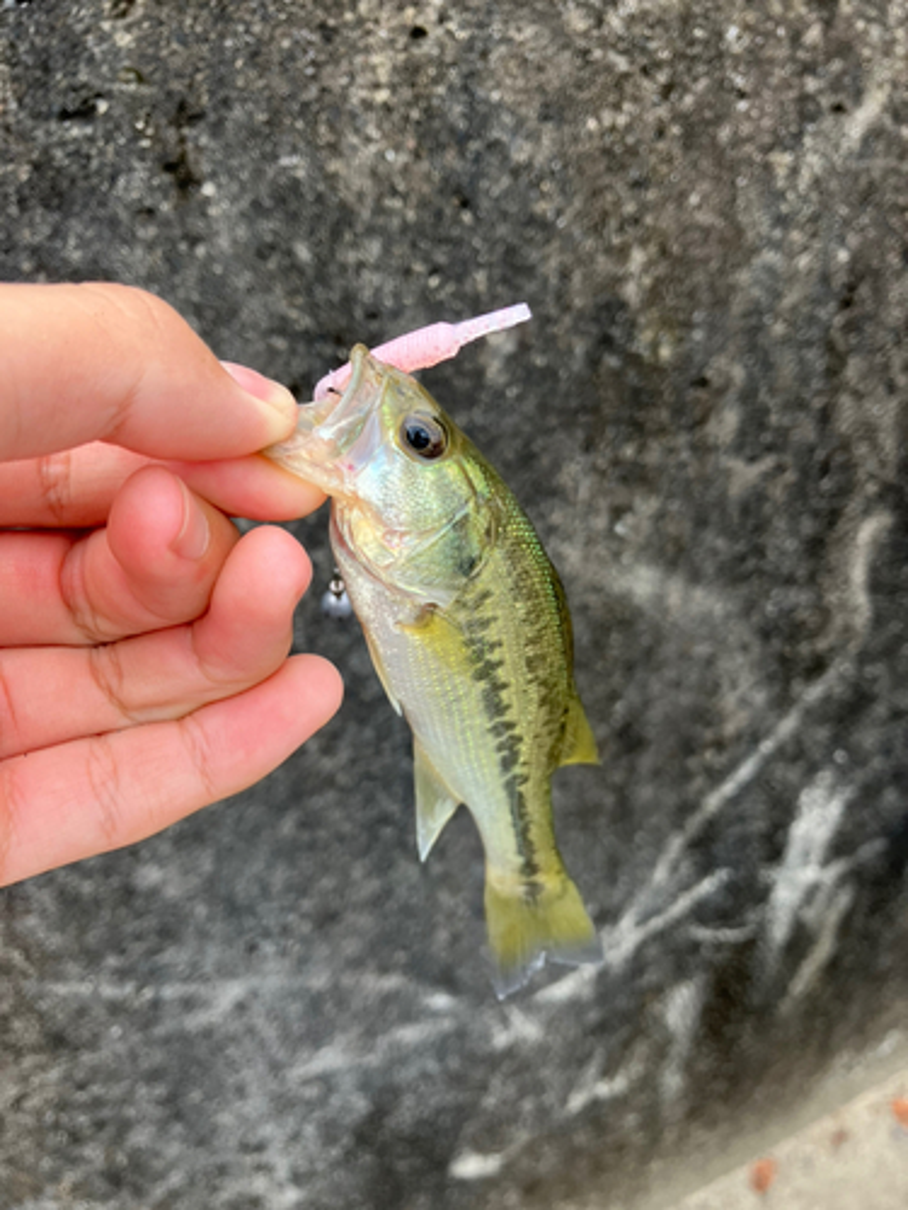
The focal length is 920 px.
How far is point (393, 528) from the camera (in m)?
0.112
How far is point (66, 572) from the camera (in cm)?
11.9
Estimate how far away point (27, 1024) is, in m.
0.165
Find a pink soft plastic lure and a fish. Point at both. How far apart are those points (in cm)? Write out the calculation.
Pink soft plastic lure: at (429, 344), depth ≈ 11.7 cm
Fish: at (456, 642), depth ≈ 11.9 cm
Difference across the image ≈ 3.8 cm
Depth difference = 11.9 − 11.7 = 0.2 cm
Distance = √(difference across the image² + depth difference²) = √(3.8² + 0.2²) = 3.8 cm
